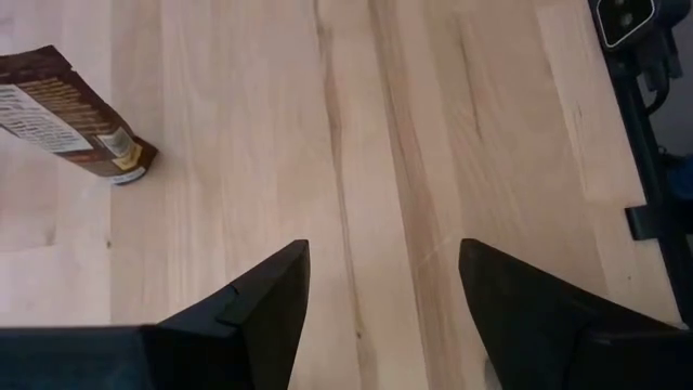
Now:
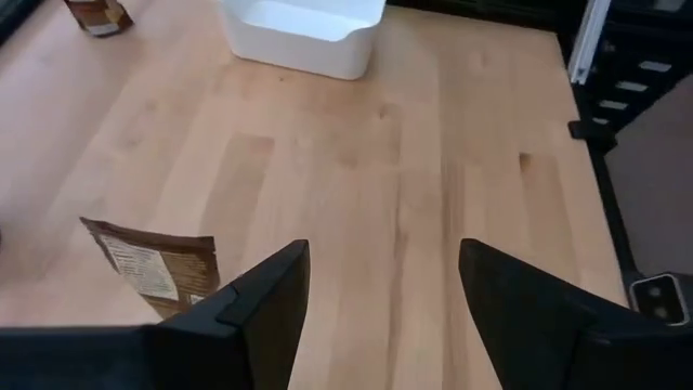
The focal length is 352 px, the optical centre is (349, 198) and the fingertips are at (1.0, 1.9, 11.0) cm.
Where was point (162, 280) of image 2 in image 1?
[59, 128]
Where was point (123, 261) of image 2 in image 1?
[6, 116]
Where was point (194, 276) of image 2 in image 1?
[79, 109]
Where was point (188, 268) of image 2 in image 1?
[63, 98]
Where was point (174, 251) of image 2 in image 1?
[30, 80]
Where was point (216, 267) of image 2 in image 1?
[91, 89]
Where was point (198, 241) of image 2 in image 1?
[38, 54]
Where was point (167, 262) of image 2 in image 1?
[38, 99]
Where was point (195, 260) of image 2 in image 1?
[60, 85]
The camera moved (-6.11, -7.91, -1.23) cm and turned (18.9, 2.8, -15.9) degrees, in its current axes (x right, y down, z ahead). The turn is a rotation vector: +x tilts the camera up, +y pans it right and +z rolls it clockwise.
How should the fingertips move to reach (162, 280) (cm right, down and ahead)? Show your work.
In image 1: (59, 128)
Lens distortion: small
Without the rotation = (59, 128) rotated by (-18.9, -2.8, 15.9) degrees = (58, 165)
Parallax in y = 165 - 280 = -115 px
Pixels from centre = 165 - 198 = -33 px
Depth = (focal length * move down - pixels from centre * move ahead) / parallax = (352 * (-7.91) - (-33) * (-1.23)) / (-115) = (-2784.32 - 40.59) / (-115) = -2824.91 / (-115) = 24.6 cm
Right of the camera = (x - centre x) * depth / focal length = (162 - 349) * 24.6 / 352 = -13.1 cm
Down from the camera = (y - centre y) * depth / focal length = (280 - 198) * 24.6 / 352 = 5.7 cm
Offset = (right, down, depth) - fingertips = (-13.1, 5.7, 24.6) - (1.0, 1.9, 11.0) = (-14.1, 3.8, 13.6) cm
Between the fingers? no
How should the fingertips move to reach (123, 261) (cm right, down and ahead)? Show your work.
In image 1: (6, 116)
Lens distortion: small
Without the rotation = (6, 116) rotated by (-18.9, -2.8, 15.9) degrees = (15, 140)
Parallax in y = 140 - 261 = -121 px
Pixels from centre = 140 - 198 = -58 px
Depth = (focal length * move down - pixels from centre * move ahead) / parallax = (352 * (-7.91) - (-58) * (-1.23)) / (-121) = (-2784.32 - 71.34) / (-121) = -2855.66 / (-121) = 23.6 cm
Right of the camera: about -15.3 cm
Down from the camera: about 4.3 cm
Offset = (right, down, depth) - fingertips = (-15.3, 4.3, 23.6) - (1.0, 1.9, 11.0) = (-16.3, 2.4, 12.6) cm
Between the fingers? no
